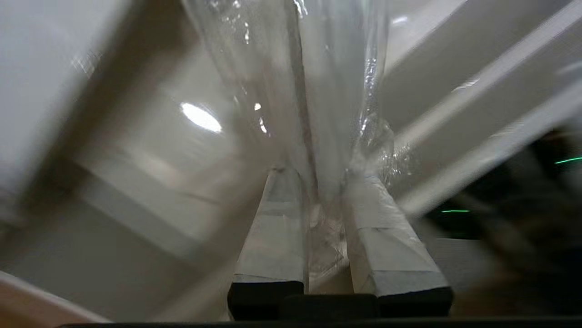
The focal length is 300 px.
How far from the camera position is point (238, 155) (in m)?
0.46

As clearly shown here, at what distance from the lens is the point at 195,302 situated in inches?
14.51

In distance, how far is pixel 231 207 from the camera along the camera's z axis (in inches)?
19.99

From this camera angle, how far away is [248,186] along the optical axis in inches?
19.07
